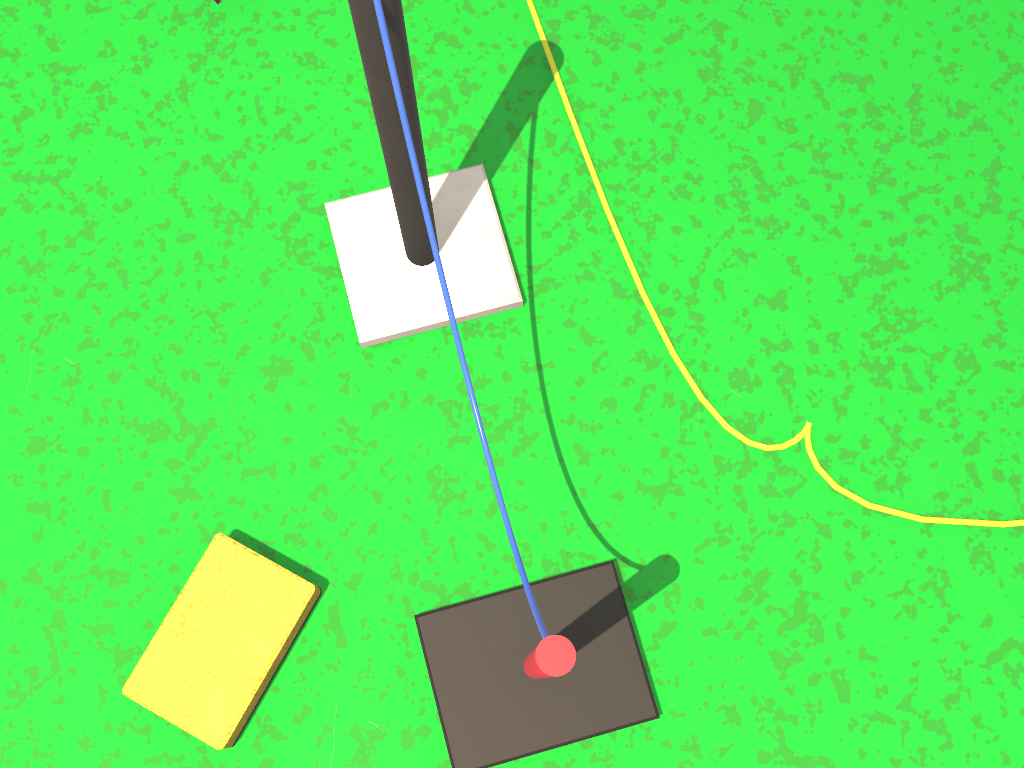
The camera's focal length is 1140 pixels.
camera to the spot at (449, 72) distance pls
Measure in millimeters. 803 mm.
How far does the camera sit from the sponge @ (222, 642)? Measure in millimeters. 673 mm.
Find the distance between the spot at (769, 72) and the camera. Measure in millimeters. 805 mm.
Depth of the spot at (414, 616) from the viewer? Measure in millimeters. 694 mm.
